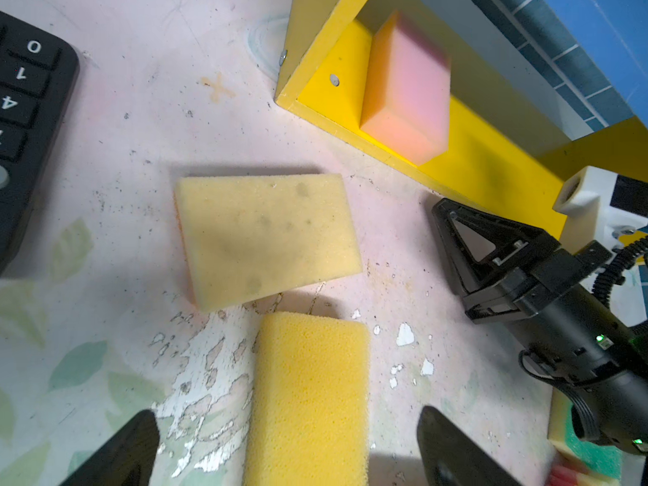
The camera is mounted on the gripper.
- To crop the yellow sponge near (308,439) out of the photo while keeping the pink sponge near (406,100), which edge should you trim from: top or bottom?
= bottom
- A scanner reads this picture one horizontal line at a time, beginning with the top line. Which of the yellow sponge near (308,439) or the pink sponge near (406,100) does it reach first?
= the pink sponge
- Coming at the yellow sponge near (308,439) from the same side as the pink sponge near (406,100): is that the left or right in the camera image?
= right
- If x increases rightward in the image, is the image x of the yellow sponge near (308,439) minus the image x of the pink sponge near (406,100) negative or positive?
= negative
